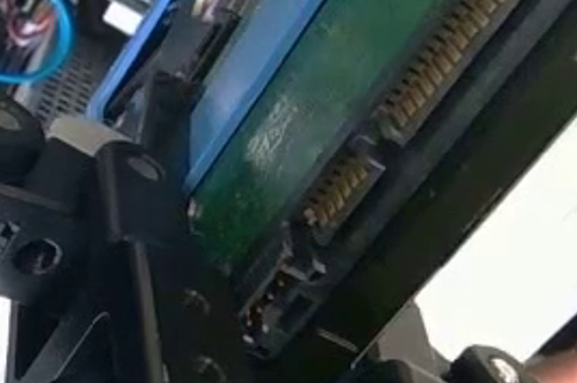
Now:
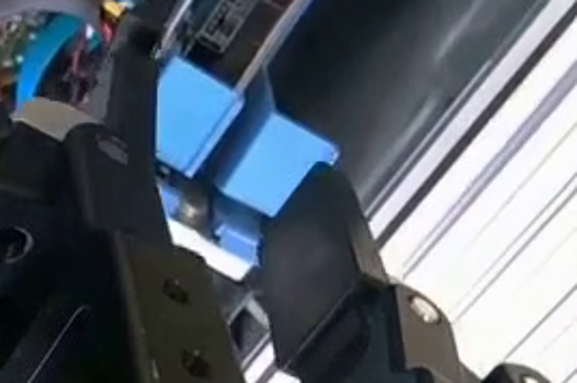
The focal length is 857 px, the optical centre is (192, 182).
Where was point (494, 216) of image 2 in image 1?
hidden
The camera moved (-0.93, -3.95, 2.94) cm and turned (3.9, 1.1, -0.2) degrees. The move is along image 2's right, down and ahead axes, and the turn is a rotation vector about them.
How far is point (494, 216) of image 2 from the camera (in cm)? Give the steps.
Match in image 1: hidden, so can't triangulate
Estimated depth ≈ 40.6 cm
